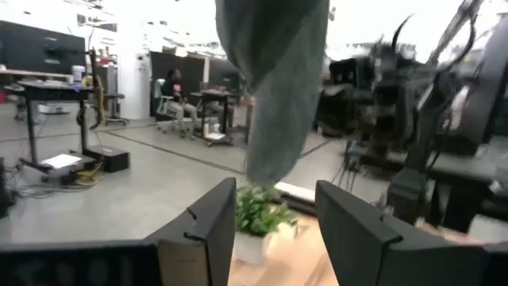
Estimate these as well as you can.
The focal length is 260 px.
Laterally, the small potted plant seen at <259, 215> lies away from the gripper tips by 0.004 meters to the left.
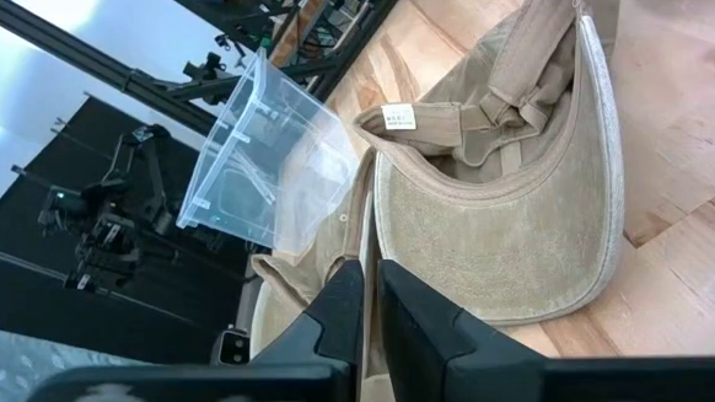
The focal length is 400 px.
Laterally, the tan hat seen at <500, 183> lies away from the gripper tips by 0.097 meters to the right.
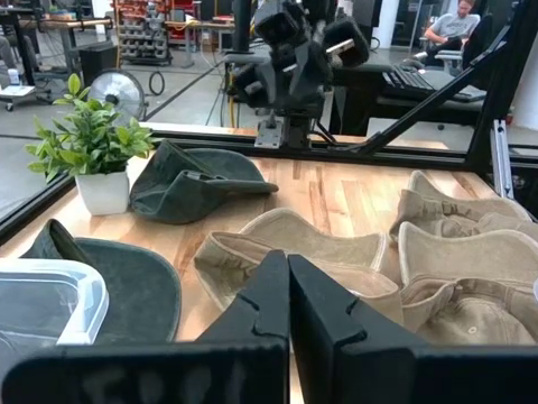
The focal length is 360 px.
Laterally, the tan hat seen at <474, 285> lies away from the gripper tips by 0.204 meters to the right.
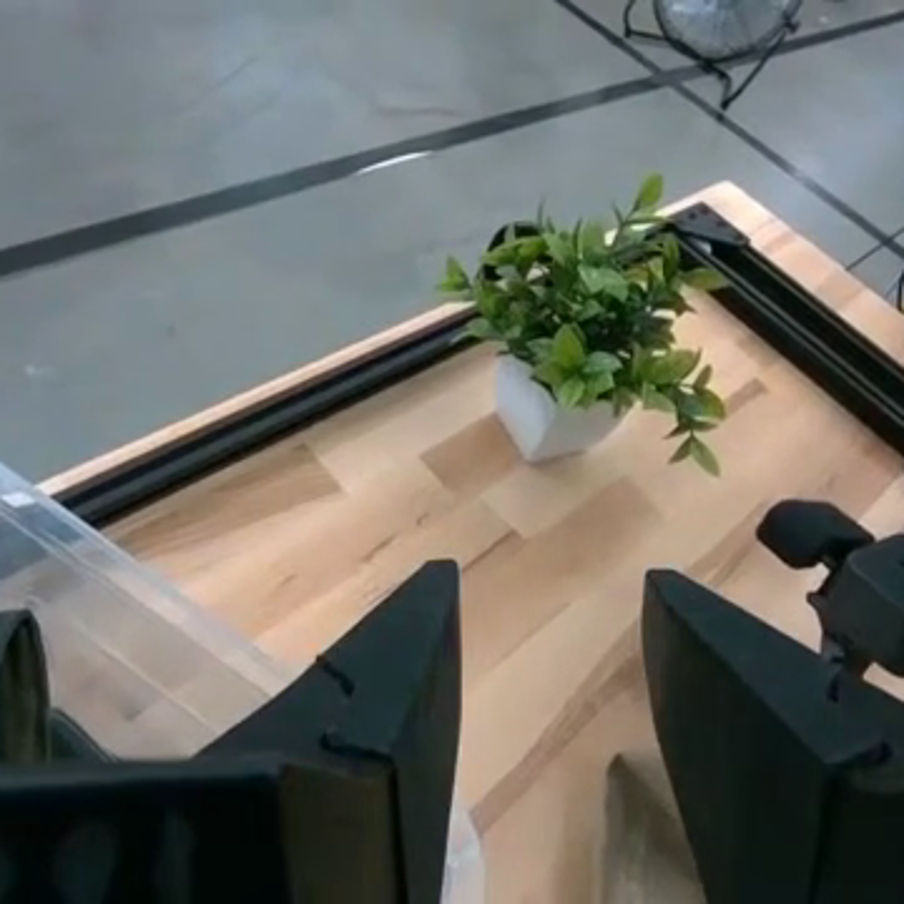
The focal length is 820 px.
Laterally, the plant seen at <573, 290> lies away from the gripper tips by 0.035 meters to the right.
